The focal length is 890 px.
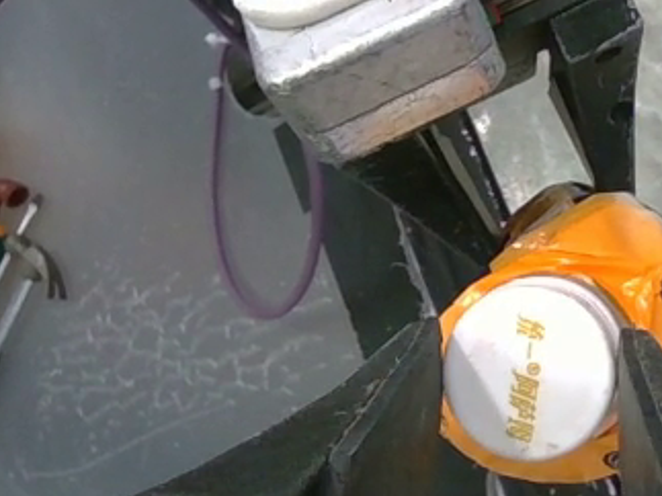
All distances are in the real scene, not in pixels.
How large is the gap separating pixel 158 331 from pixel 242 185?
118 mm

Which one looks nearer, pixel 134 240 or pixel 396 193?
pixel 396 193

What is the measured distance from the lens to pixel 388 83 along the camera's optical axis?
16.5cm

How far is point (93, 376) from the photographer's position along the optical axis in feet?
2.273

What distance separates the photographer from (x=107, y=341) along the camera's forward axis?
0.689 m

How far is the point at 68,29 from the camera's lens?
2.477ft

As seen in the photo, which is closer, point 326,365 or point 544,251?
point 544,251

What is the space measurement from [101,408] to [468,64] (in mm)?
569

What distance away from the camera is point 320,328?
0.586 m

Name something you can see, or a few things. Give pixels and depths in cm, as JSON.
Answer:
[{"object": "white cap", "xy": [529, 374], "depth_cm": 14.5}]

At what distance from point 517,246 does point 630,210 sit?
0.035m

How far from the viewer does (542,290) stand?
0.476 ft

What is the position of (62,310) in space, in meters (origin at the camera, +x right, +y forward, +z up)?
(-0.188, 0.719, -0.045)

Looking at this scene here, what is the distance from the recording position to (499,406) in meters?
0.147

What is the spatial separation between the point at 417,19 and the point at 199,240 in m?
0.506

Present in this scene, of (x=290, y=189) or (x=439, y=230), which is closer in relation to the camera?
(x=439, y=230)

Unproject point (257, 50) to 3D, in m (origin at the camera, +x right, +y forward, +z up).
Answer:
(-0.013, 0.170, 0.036)

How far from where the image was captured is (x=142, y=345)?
2.196 feet
